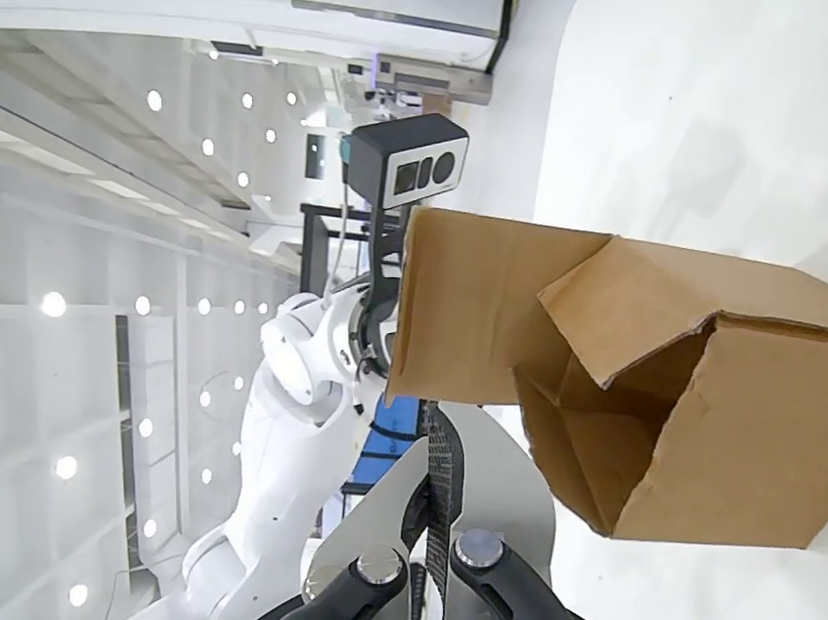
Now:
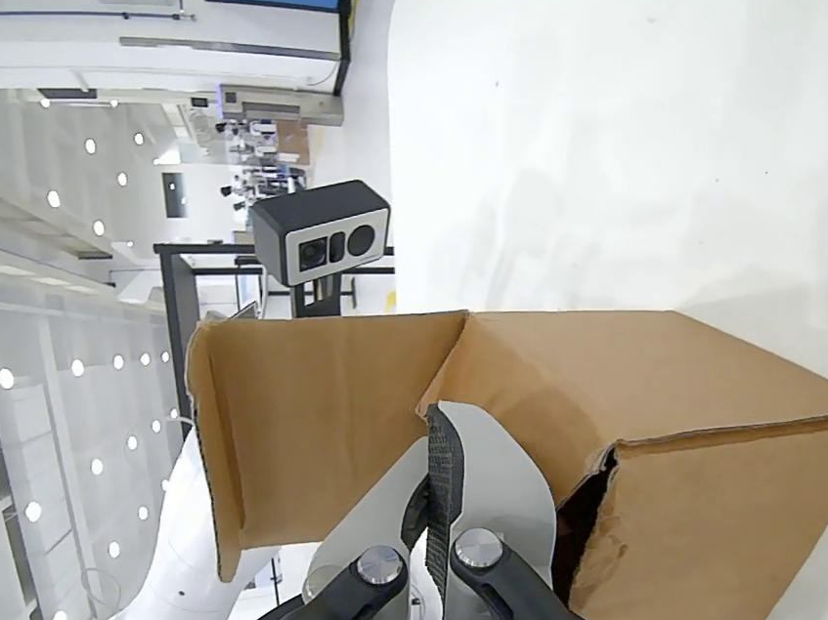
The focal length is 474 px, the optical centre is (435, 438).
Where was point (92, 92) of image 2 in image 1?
[259, 49]
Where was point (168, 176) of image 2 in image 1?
[312, 137]
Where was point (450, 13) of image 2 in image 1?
[637, 22]
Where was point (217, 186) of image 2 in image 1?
hidden
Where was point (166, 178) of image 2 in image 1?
[310, 139]
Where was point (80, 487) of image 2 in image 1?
[188, 415]
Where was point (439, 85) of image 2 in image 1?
[611, 90]
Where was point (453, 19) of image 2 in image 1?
[639, 29]
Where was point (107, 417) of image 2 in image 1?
[221, 354]
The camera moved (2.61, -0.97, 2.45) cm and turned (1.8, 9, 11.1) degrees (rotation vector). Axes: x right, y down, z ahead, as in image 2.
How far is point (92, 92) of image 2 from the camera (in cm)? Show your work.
Same point in image 1: (259, 49)
Lens distortion: too large to triangulate
Depth ≈ 353.1 cm
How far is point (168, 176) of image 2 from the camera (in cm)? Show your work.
Same point in image 1: (312, 137)
Lens distortion: too large to triangulate
Depth ≈ 470.0 cm
